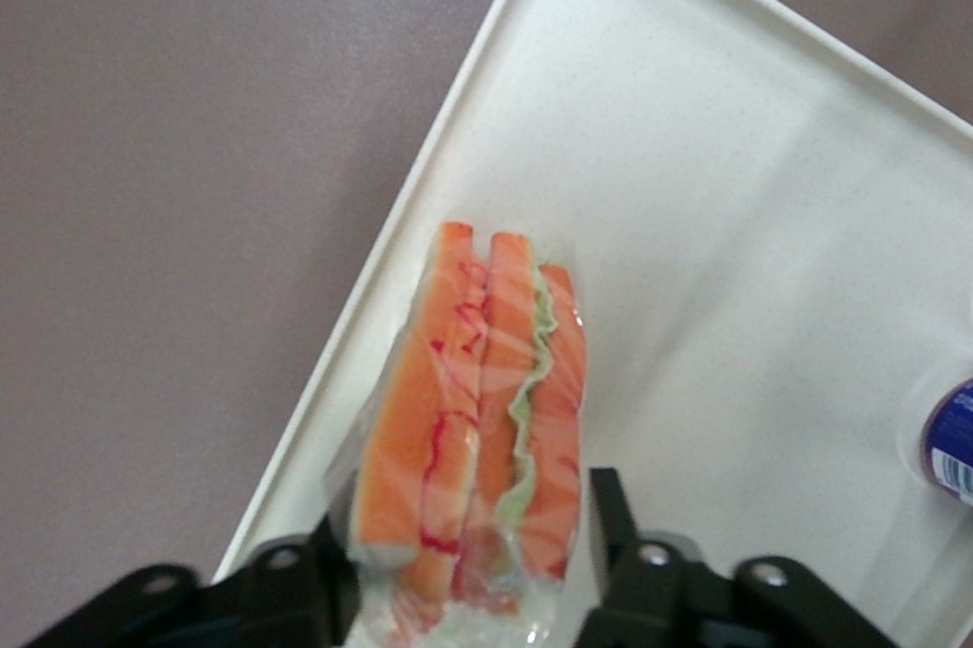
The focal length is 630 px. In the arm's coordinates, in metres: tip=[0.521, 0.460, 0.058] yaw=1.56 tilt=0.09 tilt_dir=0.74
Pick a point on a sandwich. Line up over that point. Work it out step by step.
Sandwich: pixel (483, 425)
Where the gripper would land: (489, 493)
Error right in the image ~ 0.000 m
Error up in the image ~ 0.024 m
Image right, in the arm's axes = (cos(yaw), sin(yaw)) = (cos(1.56), sin(1.56)) = (0.011, 1.000)
Image up, in the arm's axes = (-sin(yaw), cos(yaw)) = (-1.000, 0.011)
Move = error right * image right + error up * image up = 0.000 * (0.011, 1.000) + 0.024 * (-1.000, 0.011) = (-0.024, 0.000) m
Target = tip + move = (0.521, 0.460) + (-0.024, 0.000) = (0.497, 0.460) m
Length of the move = sqrt((-0.024)**2 + 0.000**2) = 0.024 m
Lined up before moving (within 0.02 m)? 0.024 >= 0.02, so no
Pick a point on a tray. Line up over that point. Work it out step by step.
Tray: pixel (766, 210)
Where the gripper would land: (489, 493)
Error right in the image ~ 0.095 m
Error up in the image ~ 0.062 m
Image right, in the arm's axes = (cos(yaw), sin(yaw)) = (cos(1.56), sin(1.56)) = (0.011, 1.000)
Image up, in the arm's axes = (-sin(yaw), cos(yaw)) = (-1.000, 0.011)
Move = error right * image right + error up * image up = 0.095 * (0.011, 1.000) + 0.062 * (-1.000, 0.011) = (-0.061, 0.096) m
Target = tip + move = (0.521, 0.460) + (-0.061, 0.096) = (0.460, 0.556) m
Length of the move = sqrt((-0.061)**2 + 0.096**2) = 0.114 m
Lined up before moving (within 0.02 m)? 0.114 >= 0.02, so no
